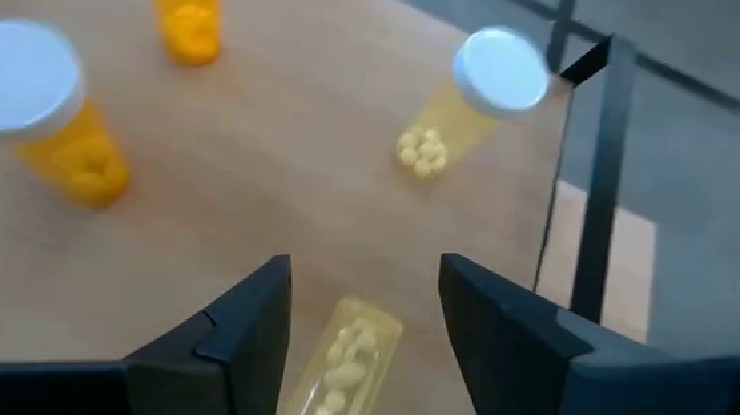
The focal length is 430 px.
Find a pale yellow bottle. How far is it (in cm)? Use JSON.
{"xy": [344, 363], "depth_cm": 14.5}
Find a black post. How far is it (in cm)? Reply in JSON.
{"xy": [603, 184], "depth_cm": 15.0}
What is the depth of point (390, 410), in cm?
14.5
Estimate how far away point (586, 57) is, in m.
0.19
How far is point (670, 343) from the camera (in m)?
1.27
